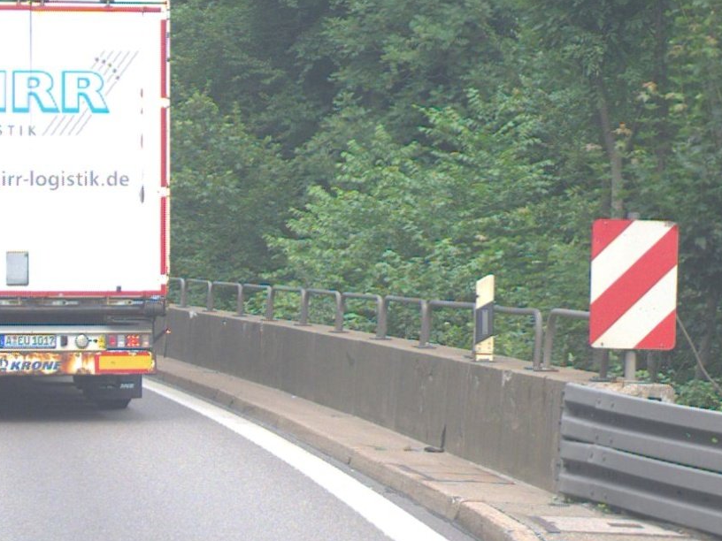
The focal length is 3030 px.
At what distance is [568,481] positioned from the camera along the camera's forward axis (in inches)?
737

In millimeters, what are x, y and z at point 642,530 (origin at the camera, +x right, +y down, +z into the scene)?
(1504, 1385, 16245)

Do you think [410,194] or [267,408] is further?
[410,194]

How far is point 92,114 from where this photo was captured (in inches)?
1056

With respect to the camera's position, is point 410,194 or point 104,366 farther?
point 410,194

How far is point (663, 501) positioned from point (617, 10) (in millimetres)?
18910

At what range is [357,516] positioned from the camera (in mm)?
18299

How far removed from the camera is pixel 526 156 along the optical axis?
54.6 meters

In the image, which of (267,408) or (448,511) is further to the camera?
(267,408)

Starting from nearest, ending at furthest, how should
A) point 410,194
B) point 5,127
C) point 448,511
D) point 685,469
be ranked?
point 685,469 < point 448,511 < point 5,127 < point 410,194

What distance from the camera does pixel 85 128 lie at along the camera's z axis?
26829 mm

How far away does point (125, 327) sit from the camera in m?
27.2

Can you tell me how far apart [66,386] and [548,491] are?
10400 millimetres

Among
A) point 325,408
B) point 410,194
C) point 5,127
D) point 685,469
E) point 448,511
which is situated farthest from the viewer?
point 410,194

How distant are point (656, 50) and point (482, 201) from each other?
722 inches

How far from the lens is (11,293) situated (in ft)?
87.6

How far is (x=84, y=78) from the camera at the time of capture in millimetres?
26824

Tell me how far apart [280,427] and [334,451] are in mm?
3302

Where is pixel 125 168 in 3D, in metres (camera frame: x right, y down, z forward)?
(-2.10, -0.90, 26.91)

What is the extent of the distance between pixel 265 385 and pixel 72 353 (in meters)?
6.65

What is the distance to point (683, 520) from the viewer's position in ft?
53.2

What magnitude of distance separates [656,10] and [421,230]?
658 inches

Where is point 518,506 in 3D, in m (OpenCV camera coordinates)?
(0.90, 1.35, 17.46)
